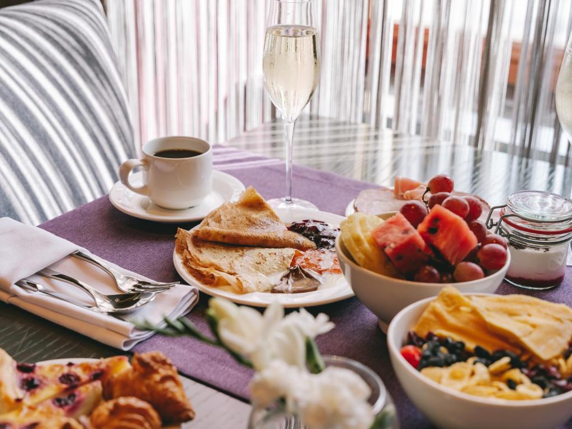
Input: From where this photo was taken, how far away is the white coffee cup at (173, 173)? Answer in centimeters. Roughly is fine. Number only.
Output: 130
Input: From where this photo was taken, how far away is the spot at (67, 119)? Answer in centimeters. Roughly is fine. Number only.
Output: 172
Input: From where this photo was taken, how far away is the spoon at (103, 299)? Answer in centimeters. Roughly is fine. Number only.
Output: 108
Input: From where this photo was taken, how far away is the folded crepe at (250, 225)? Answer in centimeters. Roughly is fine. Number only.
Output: 125
